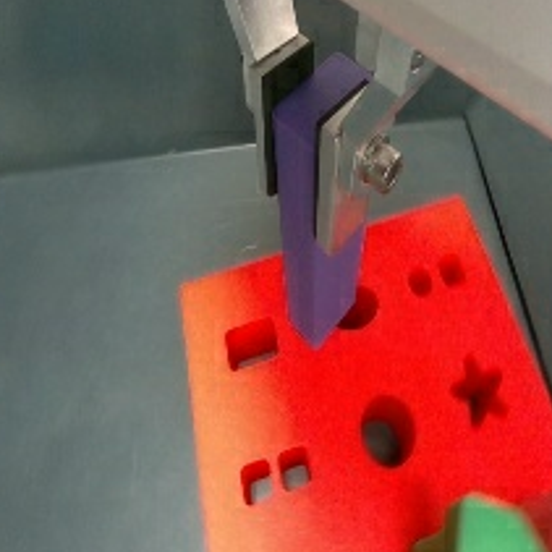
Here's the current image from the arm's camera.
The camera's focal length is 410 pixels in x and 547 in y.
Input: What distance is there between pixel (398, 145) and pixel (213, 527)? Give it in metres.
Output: 0.316 m.
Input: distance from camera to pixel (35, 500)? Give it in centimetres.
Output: 30.8 cm.
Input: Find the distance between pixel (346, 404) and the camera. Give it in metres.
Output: 0.269 m.
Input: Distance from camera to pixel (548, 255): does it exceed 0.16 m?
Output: Yes.
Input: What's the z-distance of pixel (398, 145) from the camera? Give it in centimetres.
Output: 41.2 cm.
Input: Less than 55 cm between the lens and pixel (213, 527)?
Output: Yes.
